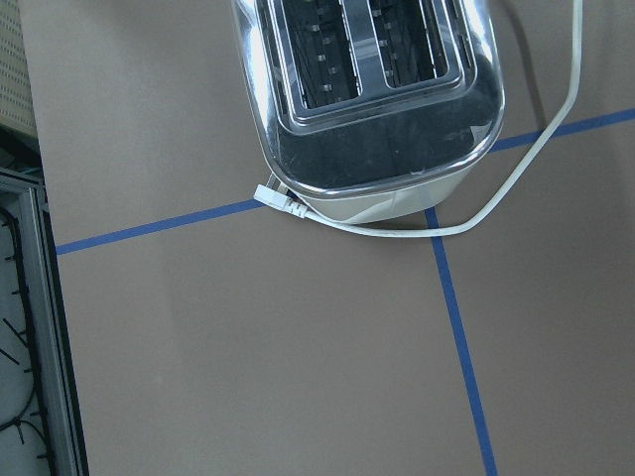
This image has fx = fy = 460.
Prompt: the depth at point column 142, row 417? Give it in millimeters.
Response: 468 millimetres

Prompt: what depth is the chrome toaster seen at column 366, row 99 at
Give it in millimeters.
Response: 274 millimetres

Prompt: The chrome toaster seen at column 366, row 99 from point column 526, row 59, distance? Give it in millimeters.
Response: 254 millimetres

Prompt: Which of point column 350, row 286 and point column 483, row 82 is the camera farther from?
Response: point column 350, row 286

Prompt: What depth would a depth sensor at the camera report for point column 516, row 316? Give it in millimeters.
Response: 424 millimetres

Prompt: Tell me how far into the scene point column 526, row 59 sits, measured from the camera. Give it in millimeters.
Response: 439 millimetres

